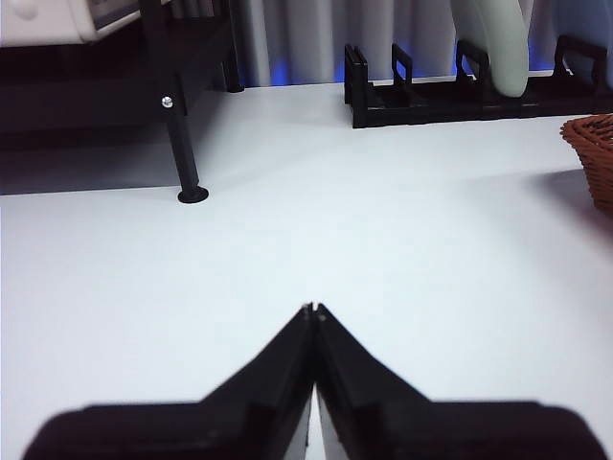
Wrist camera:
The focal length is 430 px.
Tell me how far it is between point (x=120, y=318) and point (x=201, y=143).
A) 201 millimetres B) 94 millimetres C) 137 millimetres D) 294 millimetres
D
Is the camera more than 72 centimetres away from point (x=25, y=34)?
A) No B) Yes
A
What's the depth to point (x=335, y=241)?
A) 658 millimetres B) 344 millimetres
B
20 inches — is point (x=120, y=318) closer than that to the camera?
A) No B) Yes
B
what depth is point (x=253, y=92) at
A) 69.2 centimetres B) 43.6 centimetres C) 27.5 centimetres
A
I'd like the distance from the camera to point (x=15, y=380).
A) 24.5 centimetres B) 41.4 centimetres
A
